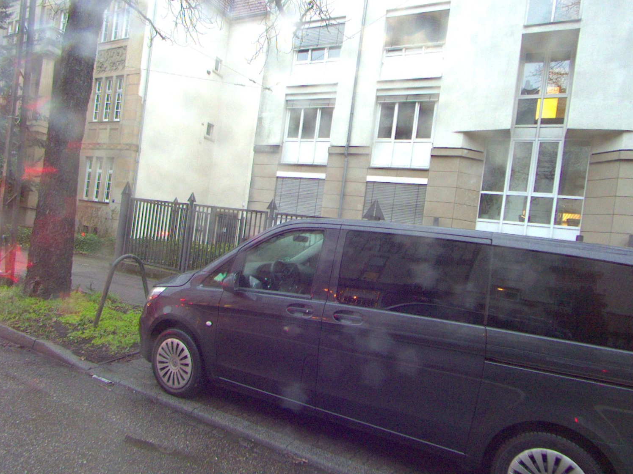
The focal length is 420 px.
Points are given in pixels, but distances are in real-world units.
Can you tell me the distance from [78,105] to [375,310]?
601 centimetres

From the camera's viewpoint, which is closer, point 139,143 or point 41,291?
point 41,291

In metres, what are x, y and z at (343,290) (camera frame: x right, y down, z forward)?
(0.21, 0.40, 3.25)

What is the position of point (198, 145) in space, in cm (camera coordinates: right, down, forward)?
(-687, -513, 2444)

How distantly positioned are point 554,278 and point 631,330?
0.51 meters

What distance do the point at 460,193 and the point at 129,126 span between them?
1602 cm

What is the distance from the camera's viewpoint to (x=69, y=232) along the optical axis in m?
6.53

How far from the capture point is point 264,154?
55.3 feet

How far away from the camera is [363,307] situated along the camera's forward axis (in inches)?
123

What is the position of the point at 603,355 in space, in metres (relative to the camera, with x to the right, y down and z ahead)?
(1.68, 0.67, 2.45)

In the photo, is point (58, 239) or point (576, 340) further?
point (58, 239)

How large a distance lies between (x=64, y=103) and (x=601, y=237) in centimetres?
1321

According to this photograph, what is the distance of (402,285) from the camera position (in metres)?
3.10

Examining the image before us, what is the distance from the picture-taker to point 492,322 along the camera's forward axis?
2.81m

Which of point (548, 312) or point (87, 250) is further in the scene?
point (87, 250)

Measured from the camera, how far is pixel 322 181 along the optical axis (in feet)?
51.6

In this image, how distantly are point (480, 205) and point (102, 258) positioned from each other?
1438 centimetres

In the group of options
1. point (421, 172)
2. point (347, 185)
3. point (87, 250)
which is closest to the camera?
point (421, 172)

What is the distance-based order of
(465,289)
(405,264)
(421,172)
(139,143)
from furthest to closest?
(139,143)
(421,172)
(405,264)
(465,289)

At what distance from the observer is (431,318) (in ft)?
9.72

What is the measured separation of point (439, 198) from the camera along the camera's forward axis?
13695mm

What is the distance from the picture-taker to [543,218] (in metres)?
15.0

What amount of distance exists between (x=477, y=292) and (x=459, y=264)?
23 centimetres
